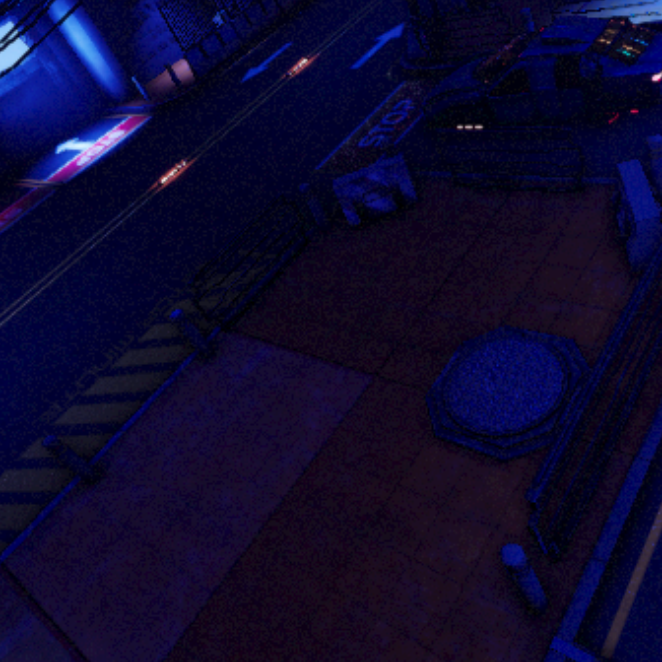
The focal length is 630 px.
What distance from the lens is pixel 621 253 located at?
8.91 meters

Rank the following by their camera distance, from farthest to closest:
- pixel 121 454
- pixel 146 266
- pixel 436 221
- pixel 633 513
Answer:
pixel 146 266
pixel 436 221
pixel 121 454
pixel 633 513

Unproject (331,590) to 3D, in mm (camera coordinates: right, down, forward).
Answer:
(50, 2926, 7295)

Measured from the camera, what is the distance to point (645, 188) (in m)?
8.33

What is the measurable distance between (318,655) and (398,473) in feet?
7.29

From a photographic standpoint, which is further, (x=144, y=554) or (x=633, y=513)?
(x=144, y=554)

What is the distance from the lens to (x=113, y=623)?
836cm

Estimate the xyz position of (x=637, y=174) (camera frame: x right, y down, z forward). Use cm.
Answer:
(442, -226, 861)

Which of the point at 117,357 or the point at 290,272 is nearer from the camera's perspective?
the point at 290,272

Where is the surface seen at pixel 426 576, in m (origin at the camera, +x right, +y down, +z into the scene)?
(1.07, 2.66, 6.89)

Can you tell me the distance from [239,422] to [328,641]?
386cm

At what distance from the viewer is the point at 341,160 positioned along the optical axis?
50.4ft

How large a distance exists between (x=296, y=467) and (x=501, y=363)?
314cm

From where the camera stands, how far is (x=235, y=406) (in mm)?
10275

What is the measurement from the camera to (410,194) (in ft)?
39.7

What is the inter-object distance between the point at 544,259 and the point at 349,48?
48.2 ft

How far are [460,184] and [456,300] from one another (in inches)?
126

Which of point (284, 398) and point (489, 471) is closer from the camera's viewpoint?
point (489, 471)

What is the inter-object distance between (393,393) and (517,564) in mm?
3782

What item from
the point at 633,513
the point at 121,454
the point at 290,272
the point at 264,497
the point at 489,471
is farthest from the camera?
the point at 290,272

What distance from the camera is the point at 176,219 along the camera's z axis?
16949mm

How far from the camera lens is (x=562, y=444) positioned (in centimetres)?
584

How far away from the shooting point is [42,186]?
24.2 meters
